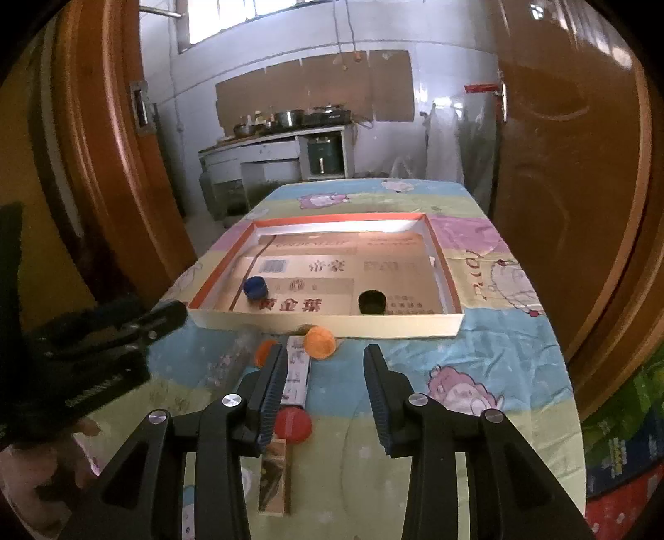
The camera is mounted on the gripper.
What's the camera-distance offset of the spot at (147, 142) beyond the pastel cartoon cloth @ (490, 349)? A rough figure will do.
Estimated 66 millimetres.

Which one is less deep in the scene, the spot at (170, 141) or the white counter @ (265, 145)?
The white counter @ (265, 145), it seems.

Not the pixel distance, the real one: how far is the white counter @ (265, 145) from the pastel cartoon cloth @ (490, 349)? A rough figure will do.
They're about 1856 millimetres apart.

